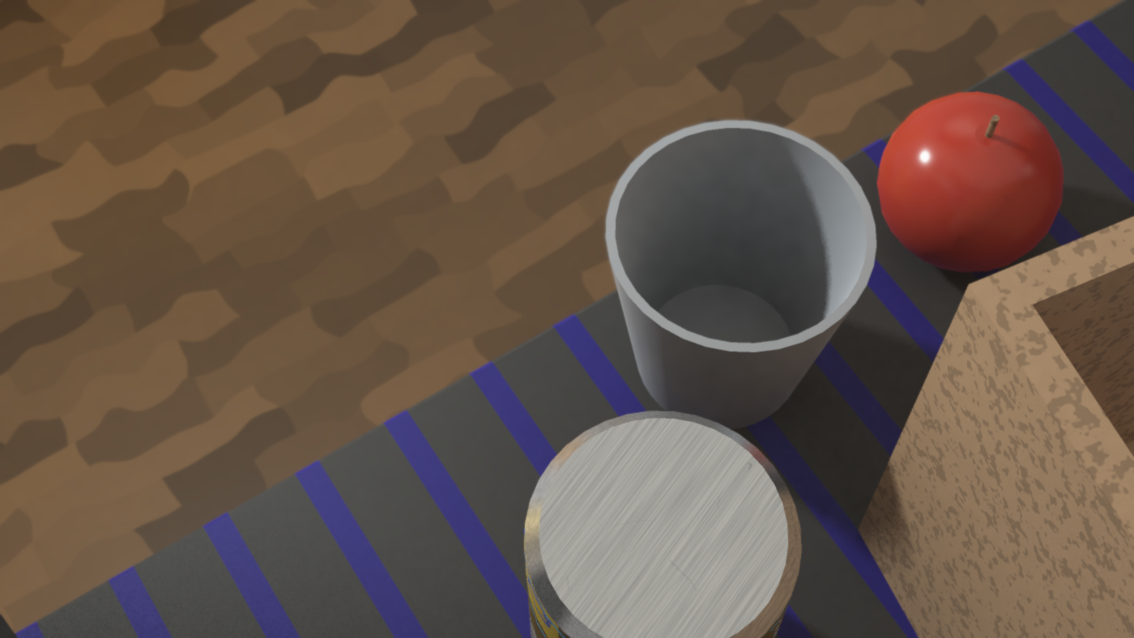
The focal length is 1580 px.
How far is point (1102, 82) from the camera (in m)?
0.622
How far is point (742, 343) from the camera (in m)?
0.473
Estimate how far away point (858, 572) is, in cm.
52.8
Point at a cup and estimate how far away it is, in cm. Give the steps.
Position in the image: (735, 264)
Edge pixels: (641, 376), (809, 139)
Size in the image = √((809 − 641)² + (376 − 139)²) = 291 px
Actual size ≈ 9.8 cm
Distance = focal length × actual size / size in the image = 1580 × 9.8 / 291 = 53.2 cm
